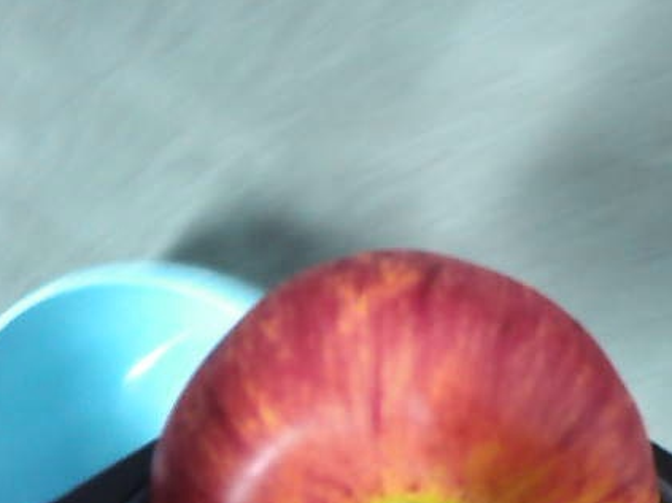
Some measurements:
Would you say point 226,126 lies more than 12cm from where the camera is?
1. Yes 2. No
1
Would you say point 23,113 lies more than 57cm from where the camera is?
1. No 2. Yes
1
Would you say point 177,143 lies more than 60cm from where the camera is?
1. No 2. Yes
1
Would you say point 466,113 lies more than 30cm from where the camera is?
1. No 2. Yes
1
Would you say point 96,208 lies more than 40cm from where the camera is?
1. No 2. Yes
1
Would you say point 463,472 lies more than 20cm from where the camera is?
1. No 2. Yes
1
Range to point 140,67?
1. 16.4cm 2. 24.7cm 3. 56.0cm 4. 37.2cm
2
